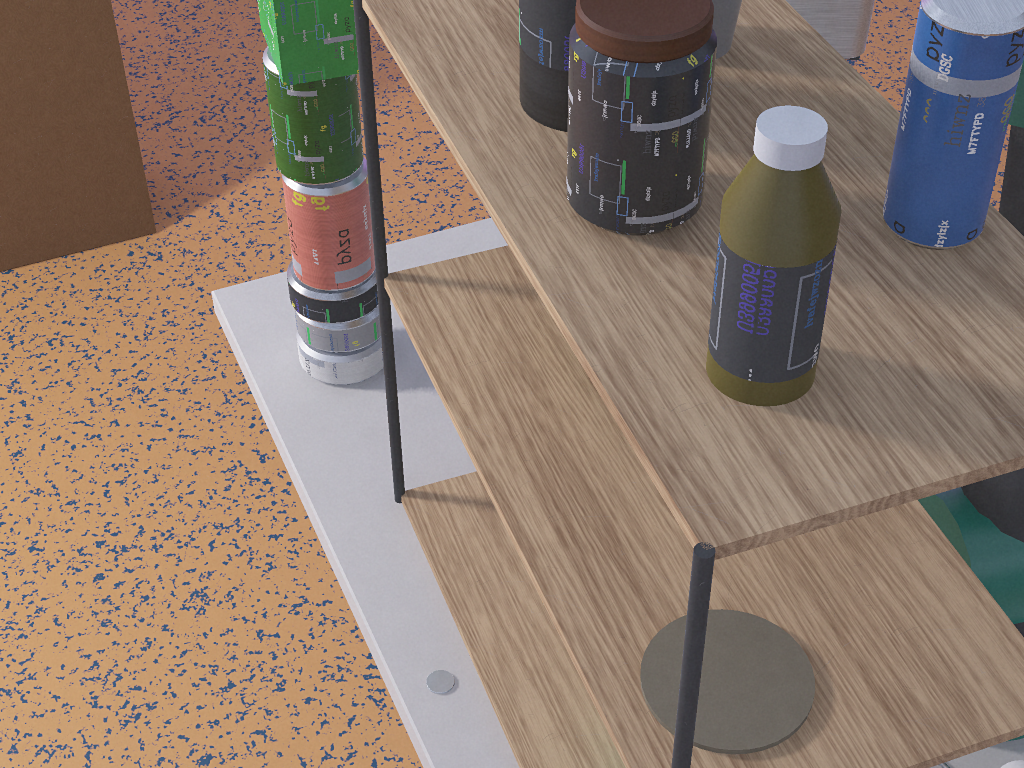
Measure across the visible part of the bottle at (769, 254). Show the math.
Real size ≈ 5.1 cm
Endpoints: (717, 248), (832, 262)
Size in the image = √((832 - 717)² + (262 - 248)²) = 116 px
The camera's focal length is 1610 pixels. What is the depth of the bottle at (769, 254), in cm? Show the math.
Depth = focal length · real size / size in the image = 1610 · 5.1 / 116 = 70.8 cm
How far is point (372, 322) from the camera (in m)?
1.449
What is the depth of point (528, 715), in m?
1.197
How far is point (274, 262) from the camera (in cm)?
300.9
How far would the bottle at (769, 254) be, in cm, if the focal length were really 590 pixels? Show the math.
Depth = focal length · real size / size in the image = 590 · 5.1 / 116 = 25.9 cm
